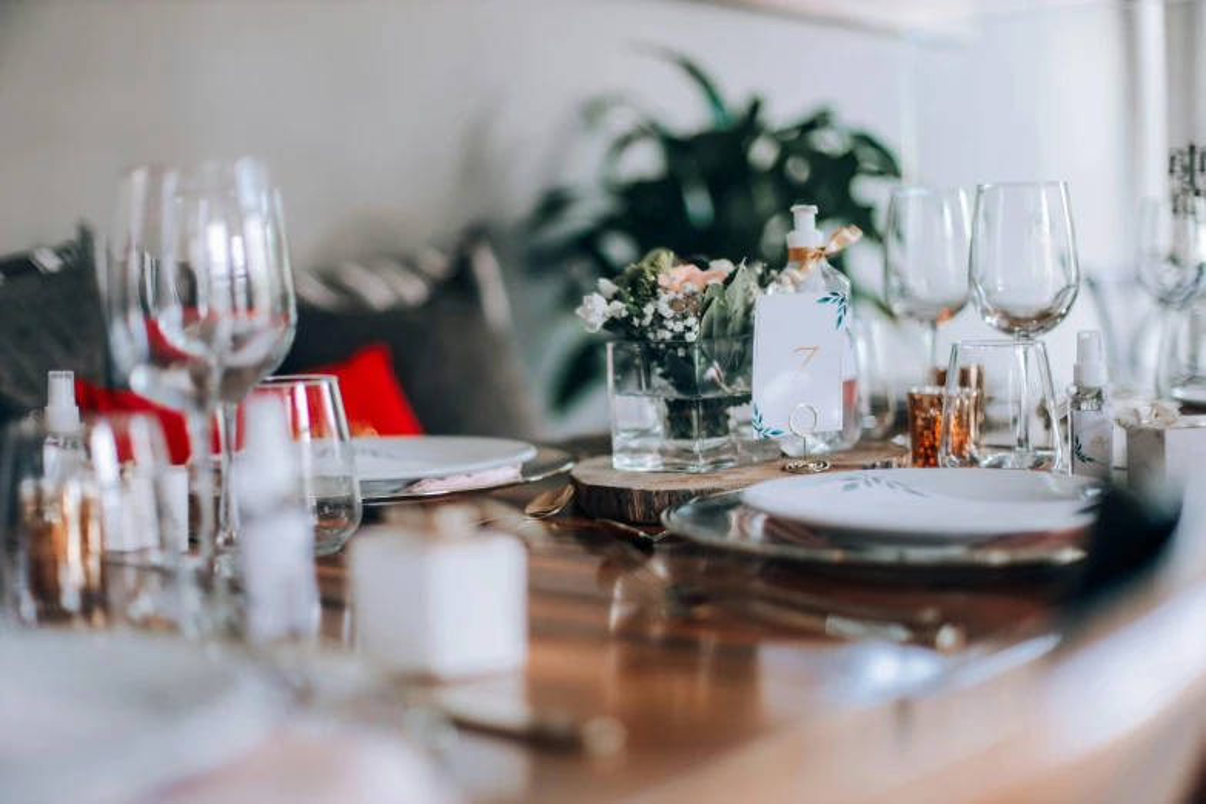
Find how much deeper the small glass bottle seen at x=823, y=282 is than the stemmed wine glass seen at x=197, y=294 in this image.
0.46m.
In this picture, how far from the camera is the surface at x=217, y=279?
1.10m.
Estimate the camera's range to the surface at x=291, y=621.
1.04m.
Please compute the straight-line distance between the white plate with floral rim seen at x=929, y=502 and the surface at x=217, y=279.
0.50m.
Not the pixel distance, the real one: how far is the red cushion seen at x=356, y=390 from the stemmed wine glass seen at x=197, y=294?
1.16m.
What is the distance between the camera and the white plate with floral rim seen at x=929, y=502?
1.26m.
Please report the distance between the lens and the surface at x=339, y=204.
2.97m.
